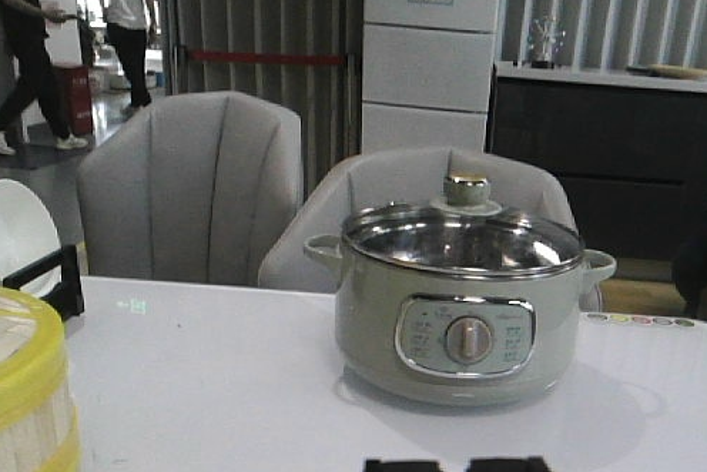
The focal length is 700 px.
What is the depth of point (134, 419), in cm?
60.3
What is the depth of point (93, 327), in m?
0.766
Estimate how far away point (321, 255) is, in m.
0.665
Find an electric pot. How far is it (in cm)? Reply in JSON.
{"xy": [456, 305], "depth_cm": 59.0}
